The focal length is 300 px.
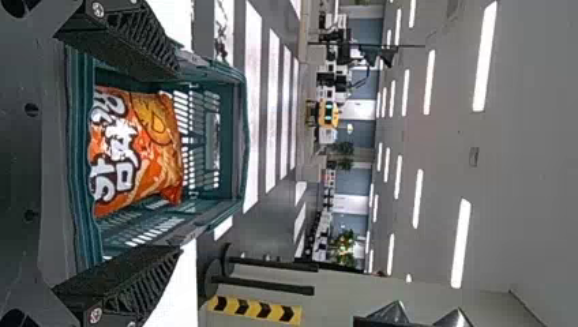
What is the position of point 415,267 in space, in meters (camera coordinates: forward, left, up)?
(6.041, -2.587, -2.174)

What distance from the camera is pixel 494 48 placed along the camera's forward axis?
3.420m

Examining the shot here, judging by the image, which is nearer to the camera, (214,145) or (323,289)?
(214,145)

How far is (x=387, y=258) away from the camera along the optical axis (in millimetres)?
8797

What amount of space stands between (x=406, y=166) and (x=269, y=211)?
450.7 cm

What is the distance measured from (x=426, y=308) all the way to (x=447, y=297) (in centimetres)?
32.5

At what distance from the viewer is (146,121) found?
359 mm

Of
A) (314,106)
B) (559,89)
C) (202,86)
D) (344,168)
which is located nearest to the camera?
(202,86)

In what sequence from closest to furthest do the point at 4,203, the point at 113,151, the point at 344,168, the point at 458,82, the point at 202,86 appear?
the point at 4,203 < the point at 113,151 < the point at 202,86 < the point at 458,82 < the point at 344,168

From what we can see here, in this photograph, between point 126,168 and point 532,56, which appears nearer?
point 126,168

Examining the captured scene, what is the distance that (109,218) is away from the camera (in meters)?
0.359

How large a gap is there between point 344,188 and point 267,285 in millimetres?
11262

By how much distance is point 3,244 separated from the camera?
0.397ft

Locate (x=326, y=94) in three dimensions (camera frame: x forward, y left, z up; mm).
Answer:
(8939, -1128, 2043)

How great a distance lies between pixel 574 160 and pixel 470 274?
6.653 ft

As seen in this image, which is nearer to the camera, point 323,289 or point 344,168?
point 323,289

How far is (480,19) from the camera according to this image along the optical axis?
12.600ft

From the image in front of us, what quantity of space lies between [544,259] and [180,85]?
10.105 ft

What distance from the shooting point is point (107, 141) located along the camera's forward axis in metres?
0.299

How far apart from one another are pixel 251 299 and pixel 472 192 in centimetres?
301.6

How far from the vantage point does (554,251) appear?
2.278m

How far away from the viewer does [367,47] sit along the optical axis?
19.575 feet

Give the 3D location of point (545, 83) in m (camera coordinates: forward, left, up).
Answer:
(2.504, -2.196, 0.672)
